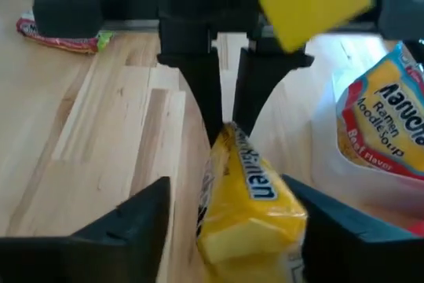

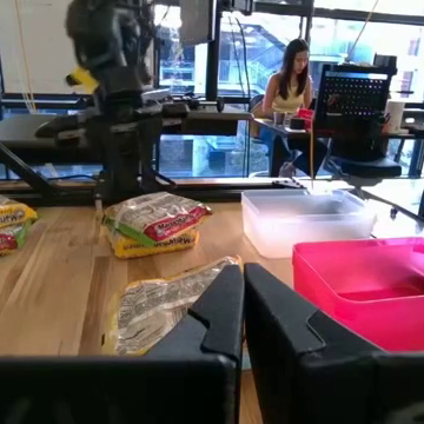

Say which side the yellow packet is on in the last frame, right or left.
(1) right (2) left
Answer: 2
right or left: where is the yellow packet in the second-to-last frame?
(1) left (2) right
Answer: 2
